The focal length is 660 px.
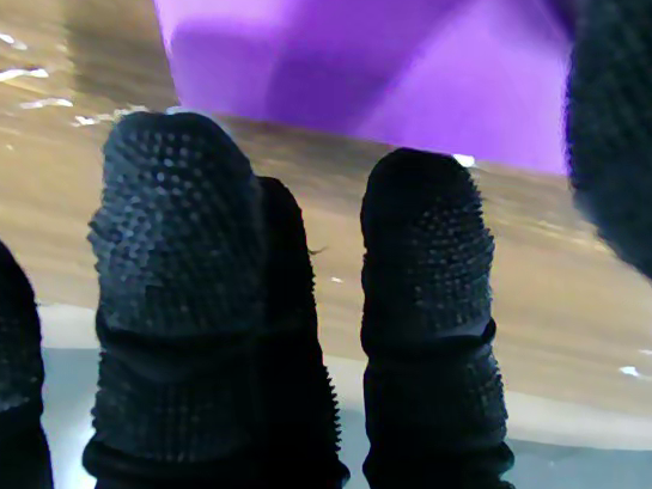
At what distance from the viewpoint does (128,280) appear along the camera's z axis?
8.0 cm

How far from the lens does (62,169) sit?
5.48 inches

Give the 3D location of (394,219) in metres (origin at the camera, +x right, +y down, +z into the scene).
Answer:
(0.011, -0.004, 0.115)

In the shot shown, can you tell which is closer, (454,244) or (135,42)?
(135,42)

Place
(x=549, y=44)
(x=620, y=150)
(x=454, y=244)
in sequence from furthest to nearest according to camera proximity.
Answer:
1. (x=454, y=244)
2. (x=549, y=44)
3. (x=620, y=150)

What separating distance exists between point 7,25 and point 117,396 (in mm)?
54

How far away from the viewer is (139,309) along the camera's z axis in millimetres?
80

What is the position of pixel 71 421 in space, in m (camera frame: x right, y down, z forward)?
(-0.143, 0.099, 0.349)

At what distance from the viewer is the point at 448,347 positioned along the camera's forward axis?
122 millimetres

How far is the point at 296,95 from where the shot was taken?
0.105 meters

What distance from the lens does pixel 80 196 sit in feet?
0.522

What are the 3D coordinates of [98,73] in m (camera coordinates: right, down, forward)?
(-0.036, -0.027, 0.100)

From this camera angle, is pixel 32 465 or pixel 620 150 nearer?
pixel 620 150

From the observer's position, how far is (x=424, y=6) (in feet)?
0.284

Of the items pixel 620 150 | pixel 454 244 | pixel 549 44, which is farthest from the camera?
pixel 454 244

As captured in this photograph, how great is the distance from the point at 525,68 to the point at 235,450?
0.065 metres

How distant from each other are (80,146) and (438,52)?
0.072m

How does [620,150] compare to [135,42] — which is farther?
[135,42]

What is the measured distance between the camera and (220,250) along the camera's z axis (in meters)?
0.081

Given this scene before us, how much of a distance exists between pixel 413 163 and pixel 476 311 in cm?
3.0

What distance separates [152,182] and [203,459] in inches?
1.39

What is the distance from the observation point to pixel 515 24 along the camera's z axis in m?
0.088

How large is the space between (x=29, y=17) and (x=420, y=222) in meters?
0.068
